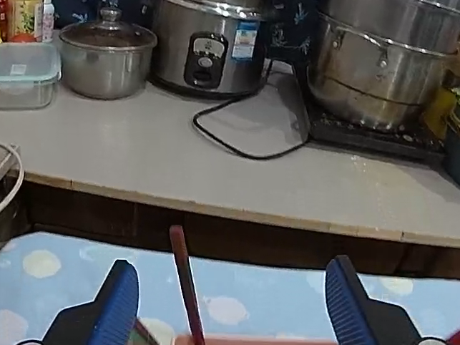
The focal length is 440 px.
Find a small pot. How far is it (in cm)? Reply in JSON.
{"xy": [107, 49], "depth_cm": 74.2}
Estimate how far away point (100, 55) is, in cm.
74.6
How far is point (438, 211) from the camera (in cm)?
67.0
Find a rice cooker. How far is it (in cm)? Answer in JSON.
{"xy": [214, 38], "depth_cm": 78.6}
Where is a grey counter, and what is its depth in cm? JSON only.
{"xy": [300, 188], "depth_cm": 65.6}
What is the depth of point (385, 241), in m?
0.751
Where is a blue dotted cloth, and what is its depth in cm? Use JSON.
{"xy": [14, 324], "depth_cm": 39.1}
